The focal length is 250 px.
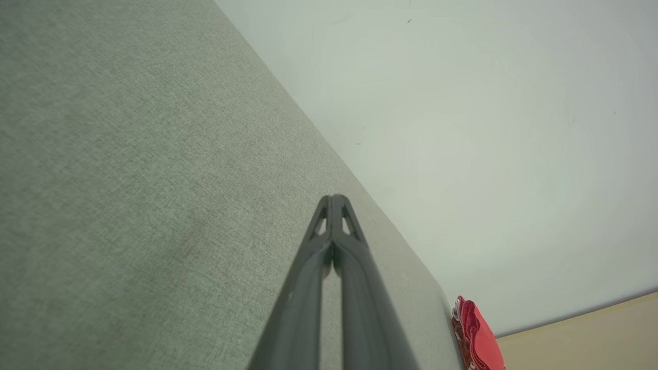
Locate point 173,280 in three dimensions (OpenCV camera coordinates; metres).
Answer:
(-0.080, 0.053, 0.130)

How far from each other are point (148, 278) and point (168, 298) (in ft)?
0.046

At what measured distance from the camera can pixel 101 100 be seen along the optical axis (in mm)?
141

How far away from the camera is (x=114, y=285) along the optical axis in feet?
0.361

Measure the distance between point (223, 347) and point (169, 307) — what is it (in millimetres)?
37

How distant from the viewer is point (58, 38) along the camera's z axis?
0.435 ft

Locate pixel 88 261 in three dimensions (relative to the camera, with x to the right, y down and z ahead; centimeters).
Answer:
(-10.4, 3.7, 10.6)

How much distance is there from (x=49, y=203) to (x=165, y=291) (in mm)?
64

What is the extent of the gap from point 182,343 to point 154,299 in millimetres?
25

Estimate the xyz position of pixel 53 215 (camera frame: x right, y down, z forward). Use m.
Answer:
(-0.117, 0.016, 0.102)

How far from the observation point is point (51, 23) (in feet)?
0.431

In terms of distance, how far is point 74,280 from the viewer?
100 millimetres

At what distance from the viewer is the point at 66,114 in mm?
125

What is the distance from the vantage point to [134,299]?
11.3 centimetres

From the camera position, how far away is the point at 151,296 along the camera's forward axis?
0.392 feet

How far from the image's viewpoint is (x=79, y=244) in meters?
0.105

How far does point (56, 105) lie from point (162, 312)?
0.118m

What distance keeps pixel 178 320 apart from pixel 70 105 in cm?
12.6
